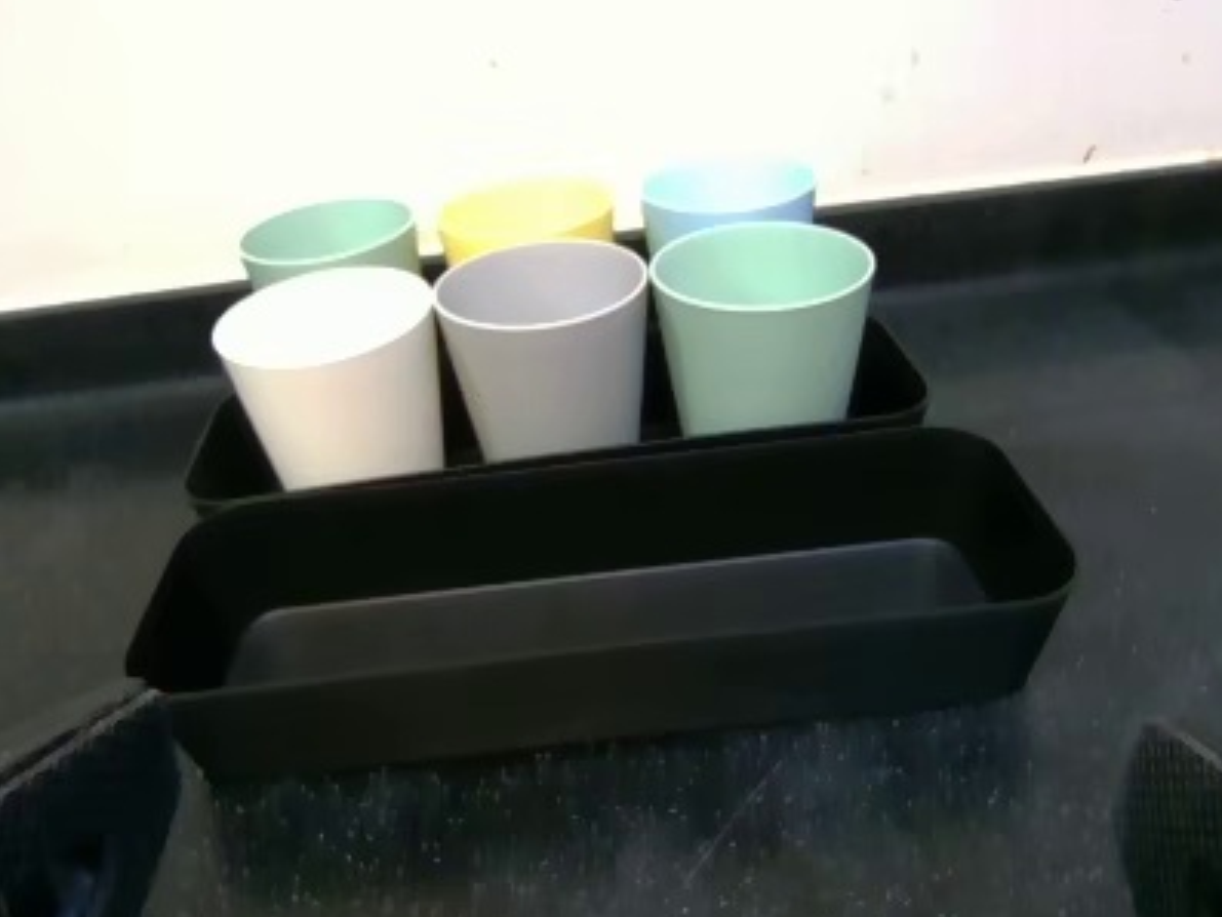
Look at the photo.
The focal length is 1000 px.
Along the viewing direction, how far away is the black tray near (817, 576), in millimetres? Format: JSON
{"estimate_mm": 326}

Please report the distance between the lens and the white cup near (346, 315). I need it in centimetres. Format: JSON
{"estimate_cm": 35.0}

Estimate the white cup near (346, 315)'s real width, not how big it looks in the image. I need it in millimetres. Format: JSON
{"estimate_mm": 64}

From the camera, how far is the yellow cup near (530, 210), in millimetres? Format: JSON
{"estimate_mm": 414}

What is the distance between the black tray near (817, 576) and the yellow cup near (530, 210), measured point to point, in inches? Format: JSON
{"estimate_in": 7.6}

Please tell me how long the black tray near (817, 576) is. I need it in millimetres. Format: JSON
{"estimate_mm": 254}

